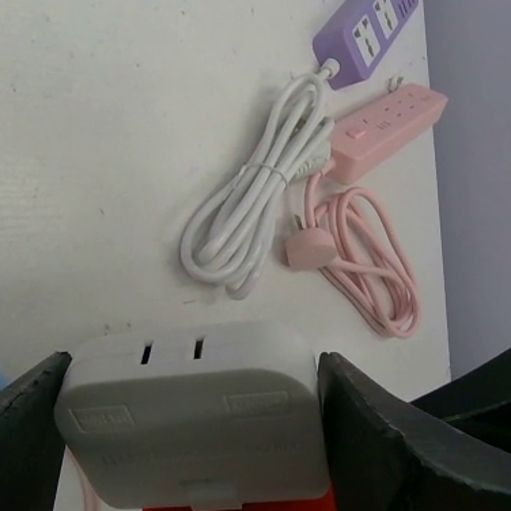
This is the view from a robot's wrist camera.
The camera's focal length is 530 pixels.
<question>If this image were projected onto a thin screen and watched from behind the screen, would the pink adapter appear to the right or left of the white plug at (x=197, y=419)?</question>
<answer>left</answer>
<question>Would a stick that only spans the distance from the camera to the pink adapter be long enough to touch the white plug from the camera?</question>
<answer>yes</answer>
<question>Scanning the image left to right, which of the white plug or the pink adapter would the arm reach last?</question>
<answer>the pink adapter</answer>
